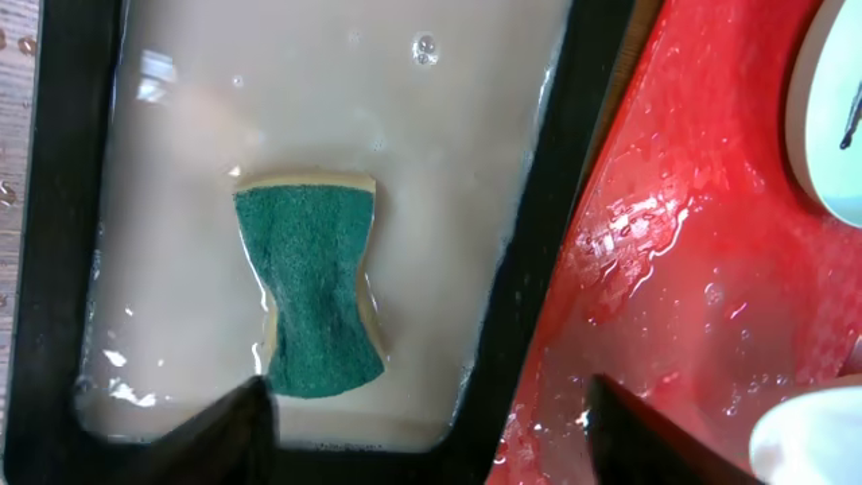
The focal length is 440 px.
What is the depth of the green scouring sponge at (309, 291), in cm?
18.5
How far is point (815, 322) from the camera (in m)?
0.296
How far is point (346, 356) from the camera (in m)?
0.183
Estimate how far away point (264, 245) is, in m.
0.169
